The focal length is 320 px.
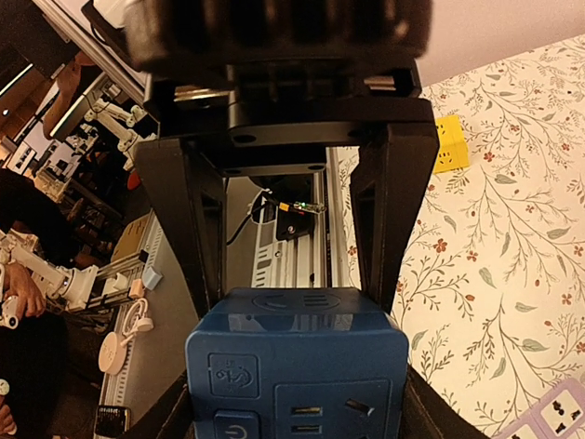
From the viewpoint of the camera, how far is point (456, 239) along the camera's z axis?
0.373 m

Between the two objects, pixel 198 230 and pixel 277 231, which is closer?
pixel 198 230

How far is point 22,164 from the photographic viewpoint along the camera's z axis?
97.55 inches

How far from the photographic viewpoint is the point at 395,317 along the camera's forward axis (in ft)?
1.194

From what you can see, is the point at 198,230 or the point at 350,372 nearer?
the point at 350,372

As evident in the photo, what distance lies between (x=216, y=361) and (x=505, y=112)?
0.553 meters

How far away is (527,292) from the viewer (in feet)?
0.935

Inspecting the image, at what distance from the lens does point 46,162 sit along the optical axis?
272.0 centimetres

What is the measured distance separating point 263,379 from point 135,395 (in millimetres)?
632

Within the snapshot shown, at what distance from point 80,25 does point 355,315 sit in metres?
0.771

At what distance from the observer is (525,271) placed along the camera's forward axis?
29.9 centimetres

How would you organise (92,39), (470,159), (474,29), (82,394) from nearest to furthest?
(470,159) → (474,29) → (92,39) → (82,394)

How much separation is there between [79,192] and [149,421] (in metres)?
3.682

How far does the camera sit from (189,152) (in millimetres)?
100

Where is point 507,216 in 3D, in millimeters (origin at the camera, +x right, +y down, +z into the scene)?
(277, -4, 345)

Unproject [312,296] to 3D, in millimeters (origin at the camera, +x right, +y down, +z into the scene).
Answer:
(8, 28, 116)

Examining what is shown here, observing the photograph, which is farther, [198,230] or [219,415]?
[198,230]

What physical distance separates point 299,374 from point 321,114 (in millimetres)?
76

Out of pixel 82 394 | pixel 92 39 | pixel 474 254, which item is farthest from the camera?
pixel 82 394

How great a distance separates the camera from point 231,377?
75mm

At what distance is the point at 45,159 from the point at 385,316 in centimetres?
386.4

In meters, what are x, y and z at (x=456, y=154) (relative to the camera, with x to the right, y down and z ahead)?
(0.232, -0.091, 0.404)

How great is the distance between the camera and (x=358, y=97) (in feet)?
0.318
